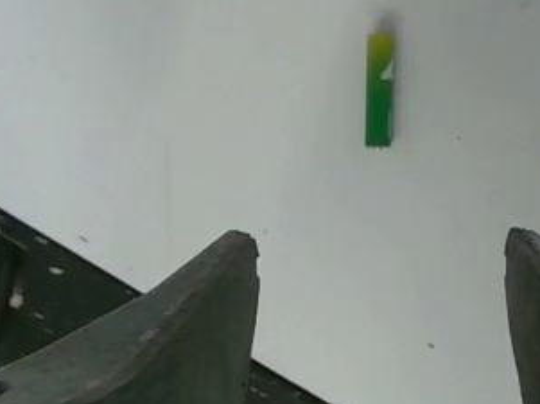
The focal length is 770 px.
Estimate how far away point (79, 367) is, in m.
0.082
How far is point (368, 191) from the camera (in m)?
0.309
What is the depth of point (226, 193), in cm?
33.8
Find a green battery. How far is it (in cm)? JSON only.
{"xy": [379, 40], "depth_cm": 29.8}
